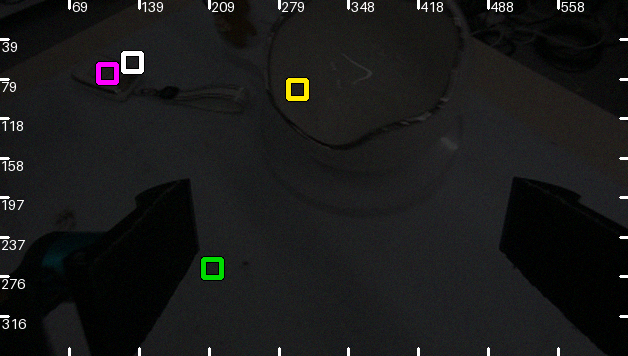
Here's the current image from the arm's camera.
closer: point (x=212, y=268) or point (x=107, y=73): Point (x=212, y=268).
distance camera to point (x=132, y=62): 343 mm.
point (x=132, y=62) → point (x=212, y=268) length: 250 mm.
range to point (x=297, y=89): 247 mm.
